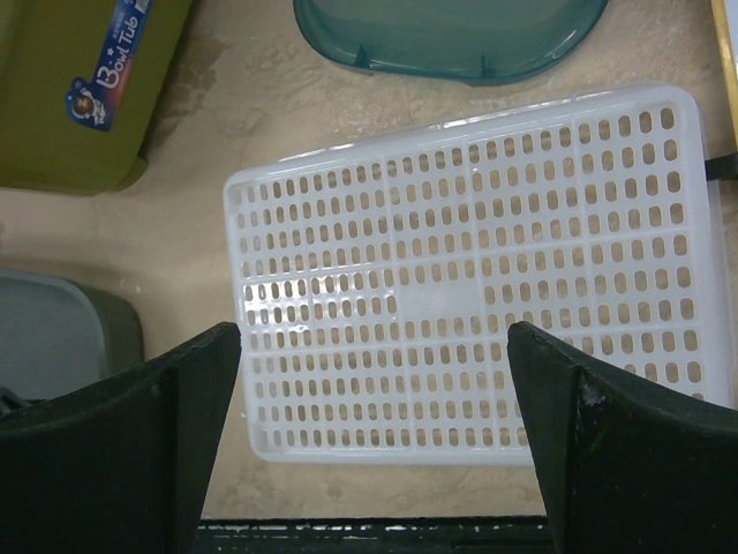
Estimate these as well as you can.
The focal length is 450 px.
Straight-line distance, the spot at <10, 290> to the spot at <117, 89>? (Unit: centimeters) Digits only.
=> 22
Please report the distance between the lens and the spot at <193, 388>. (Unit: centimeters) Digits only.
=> 11
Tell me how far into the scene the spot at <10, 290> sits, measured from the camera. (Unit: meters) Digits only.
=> 0.42
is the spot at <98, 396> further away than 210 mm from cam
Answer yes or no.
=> No
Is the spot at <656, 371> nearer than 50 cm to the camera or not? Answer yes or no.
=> Yes
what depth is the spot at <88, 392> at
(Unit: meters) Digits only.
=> 0.09
